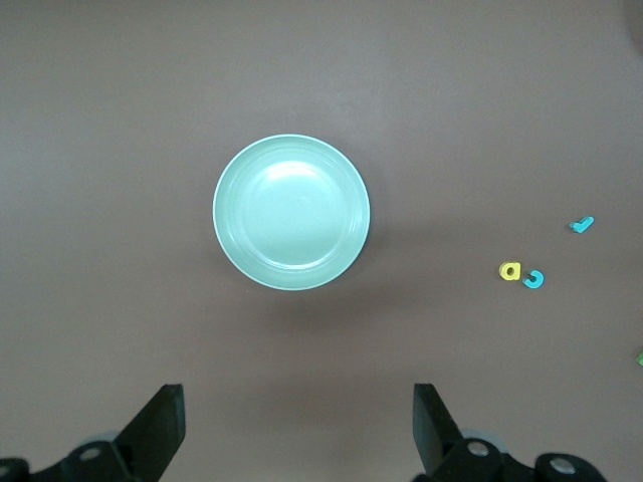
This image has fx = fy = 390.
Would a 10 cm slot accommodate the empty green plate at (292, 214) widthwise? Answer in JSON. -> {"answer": false}
